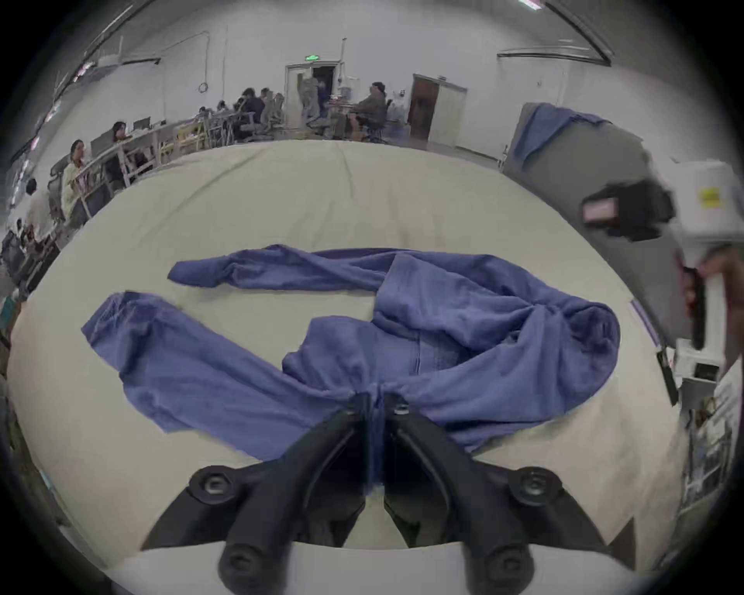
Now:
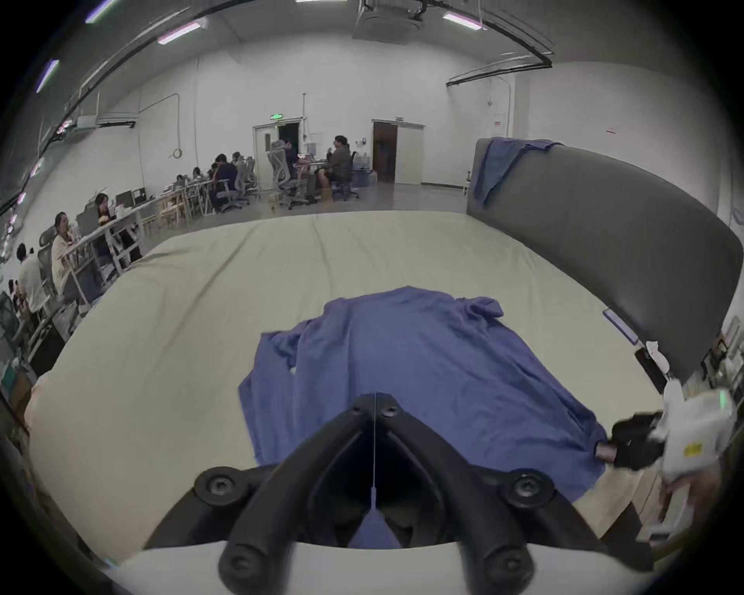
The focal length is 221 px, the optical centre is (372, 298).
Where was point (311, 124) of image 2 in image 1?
[348, 69]
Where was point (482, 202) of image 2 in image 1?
[522, 162]
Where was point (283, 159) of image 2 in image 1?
[314, 97]
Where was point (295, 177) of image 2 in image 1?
[325, 116]
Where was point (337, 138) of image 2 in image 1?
[374, 84]
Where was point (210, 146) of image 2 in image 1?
[238, 83]
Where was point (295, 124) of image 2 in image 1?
[331, 68]
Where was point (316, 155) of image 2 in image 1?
[349, 99]
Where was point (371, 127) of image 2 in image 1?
[411, 82]
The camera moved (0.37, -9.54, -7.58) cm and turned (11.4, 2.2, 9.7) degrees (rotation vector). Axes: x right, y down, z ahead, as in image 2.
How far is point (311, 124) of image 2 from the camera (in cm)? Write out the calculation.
In image 1: (348, 69)
Lens distortion: too large to triangulate
Depth ≈ 491.8 cm
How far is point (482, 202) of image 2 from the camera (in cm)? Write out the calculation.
In image 1: (522, 162)
Lens distortion: too large to triangulate
Depth ≈ 105.4 cm
